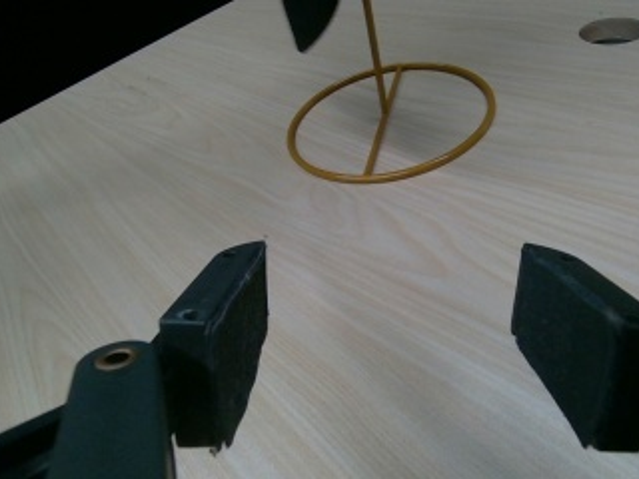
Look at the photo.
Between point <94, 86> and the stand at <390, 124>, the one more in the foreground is the stand at <390, 124>.
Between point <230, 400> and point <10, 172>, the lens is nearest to point <230, 400>.
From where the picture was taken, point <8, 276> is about 329 mm away.
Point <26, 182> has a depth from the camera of 432 mm.
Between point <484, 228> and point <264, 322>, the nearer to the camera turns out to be point <264, 322>.
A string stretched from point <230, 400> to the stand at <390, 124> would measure 283 mm.
